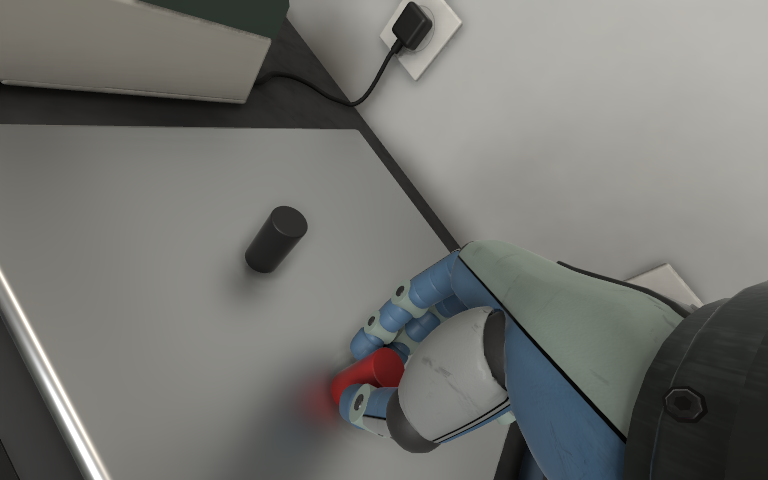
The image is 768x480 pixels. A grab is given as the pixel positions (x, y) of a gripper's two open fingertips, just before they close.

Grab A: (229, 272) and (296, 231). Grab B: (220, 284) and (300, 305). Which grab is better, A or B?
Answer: A

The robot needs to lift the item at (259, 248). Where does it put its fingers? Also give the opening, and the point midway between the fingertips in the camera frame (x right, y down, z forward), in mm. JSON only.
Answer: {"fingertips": [[236, 219], [294, 284]], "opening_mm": 45, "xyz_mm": [-61, 6, 162]}

